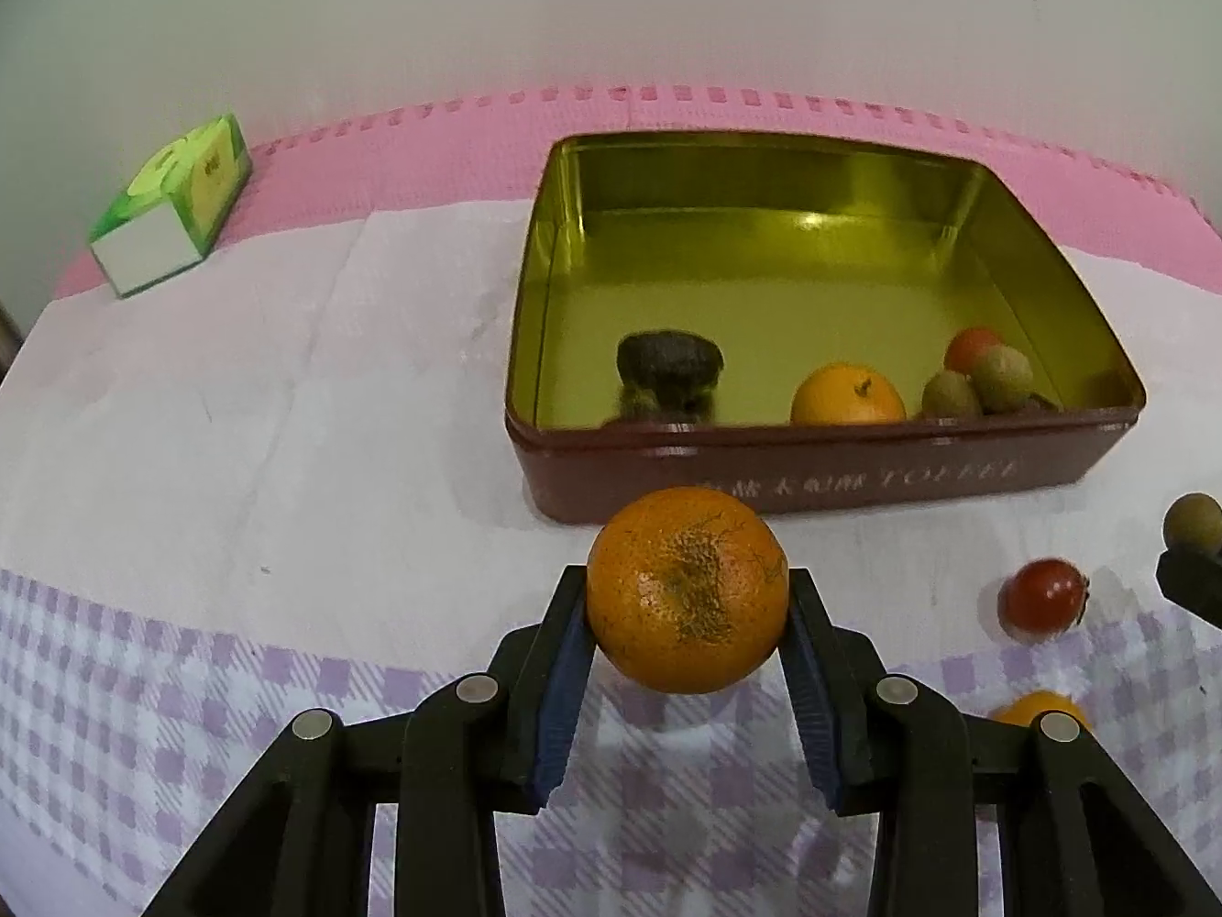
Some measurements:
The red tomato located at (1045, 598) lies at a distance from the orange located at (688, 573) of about 13.3 centimeters.
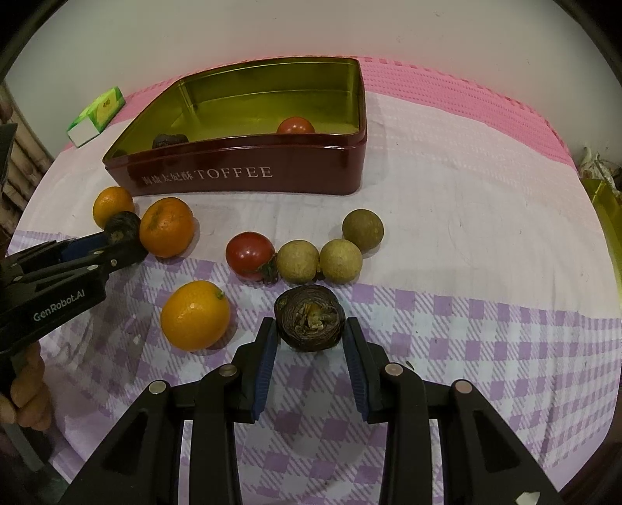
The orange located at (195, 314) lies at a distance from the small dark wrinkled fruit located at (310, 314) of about 5.6 centimeters.
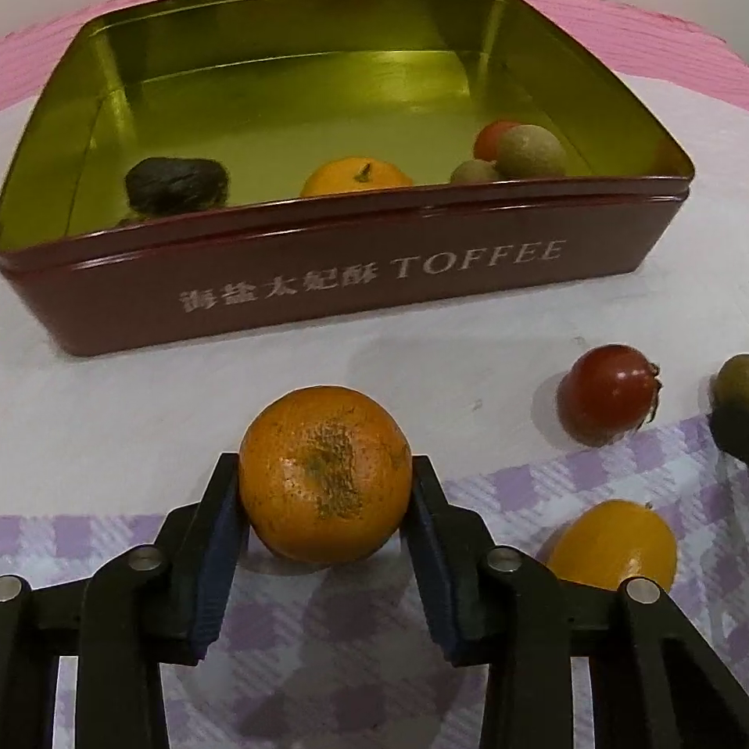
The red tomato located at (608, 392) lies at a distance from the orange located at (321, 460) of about 8.3 centimeters.
